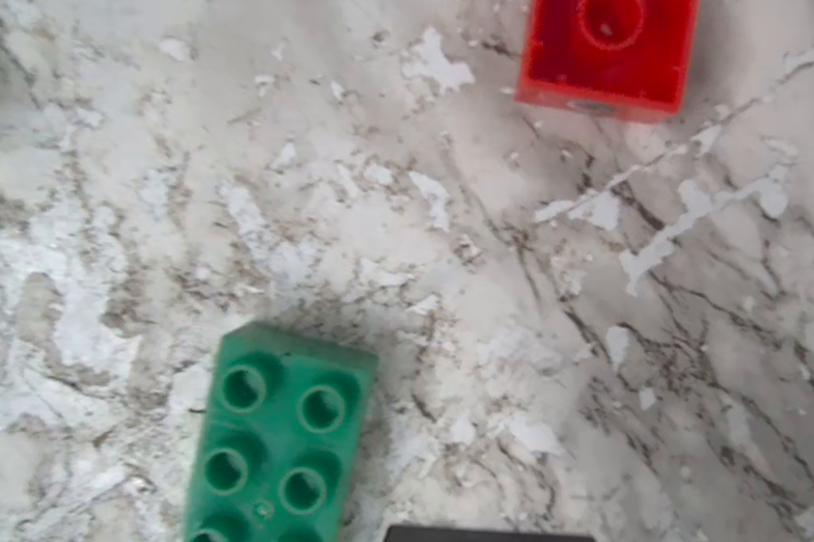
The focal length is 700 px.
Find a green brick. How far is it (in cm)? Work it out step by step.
Location: (290, 387)
Edges: (190, 480), (341, 514)
Size in pixels = sqrt((341 - 190)^2 + (514 - 480)^2) = 155 px
Real size: about 3.1 cm
Depth = focal length * real size / size in pixels = 700 * 3.1 / 155 = 14.0 cm
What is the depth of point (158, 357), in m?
0.16
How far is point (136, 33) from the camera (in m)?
0.15
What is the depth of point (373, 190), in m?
0.16
